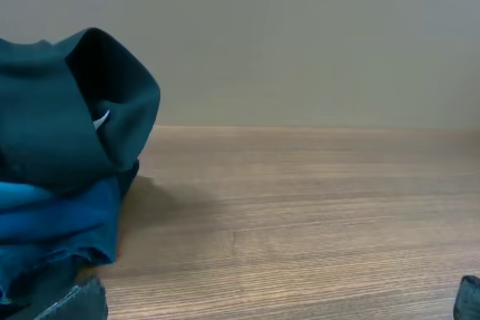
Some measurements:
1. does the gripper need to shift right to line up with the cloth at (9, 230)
No.
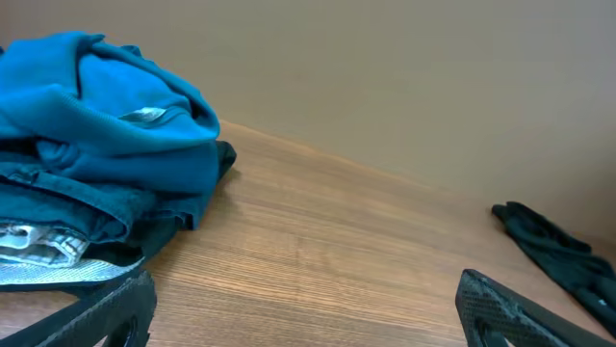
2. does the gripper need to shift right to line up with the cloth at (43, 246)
No.
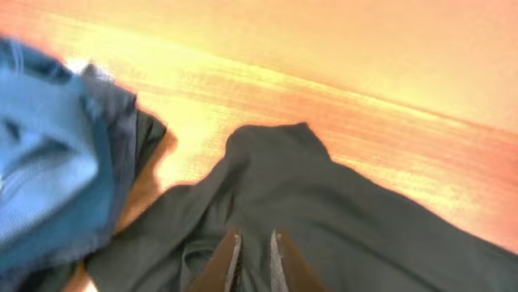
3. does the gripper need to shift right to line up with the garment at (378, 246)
Yes.
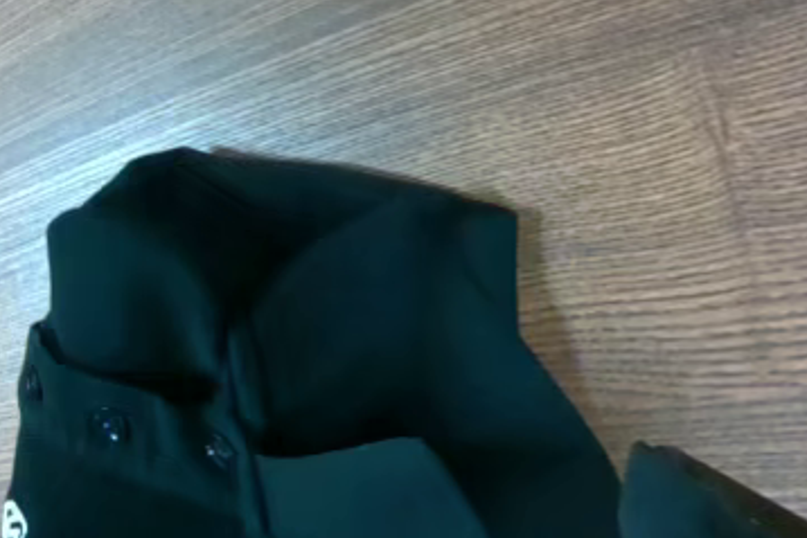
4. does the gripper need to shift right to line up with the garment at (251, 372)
No.
